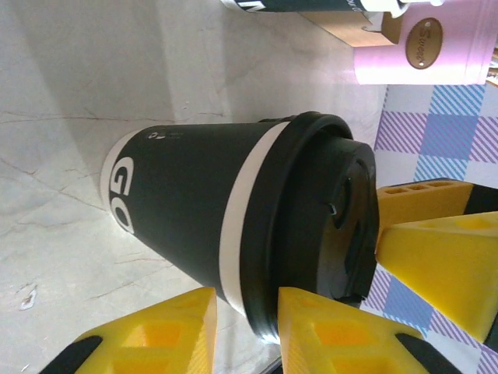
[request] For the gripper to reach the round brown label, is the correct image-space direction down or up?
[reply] Up
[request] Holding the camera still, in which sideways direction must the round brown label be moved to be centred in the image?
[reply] Left
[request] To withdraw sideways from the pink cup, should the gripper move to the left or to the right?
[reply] Left
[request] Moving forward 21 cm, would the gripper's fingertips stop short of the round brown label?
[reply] Yes
